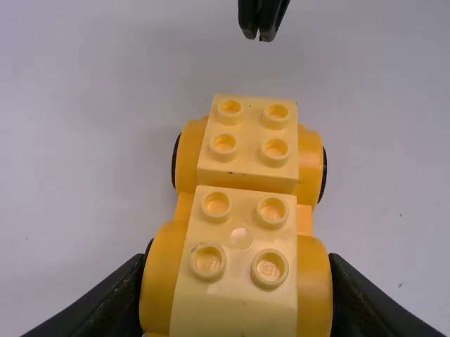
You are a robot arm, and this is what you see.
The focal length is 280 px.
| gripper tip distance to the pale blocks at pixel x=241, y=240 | 25 millimeters |
